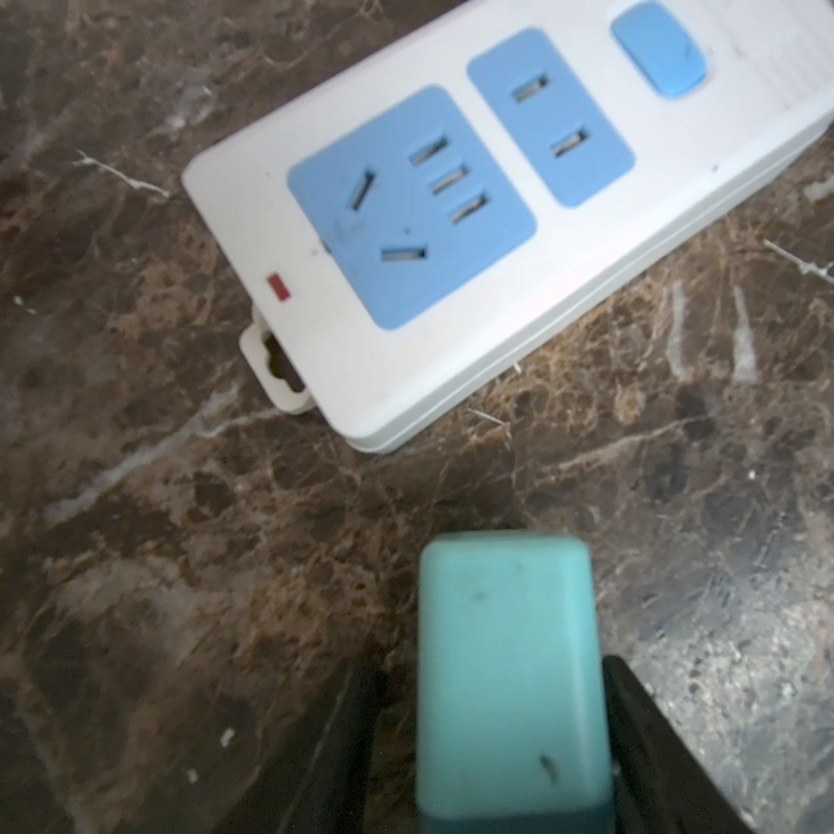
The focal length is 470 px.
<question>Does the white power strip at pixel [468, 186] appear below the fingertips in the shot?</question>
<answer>No.</answer>
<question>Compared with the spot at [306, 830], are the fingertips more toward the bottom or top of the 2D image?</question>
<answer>Top.</answer>
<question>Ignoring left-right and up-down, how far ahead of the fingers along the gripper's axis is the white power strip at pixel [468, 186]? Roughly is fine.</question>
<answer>About 3 cm.</answer>
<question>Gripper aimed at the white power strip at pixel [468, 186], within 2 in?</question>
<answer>No.</answer>
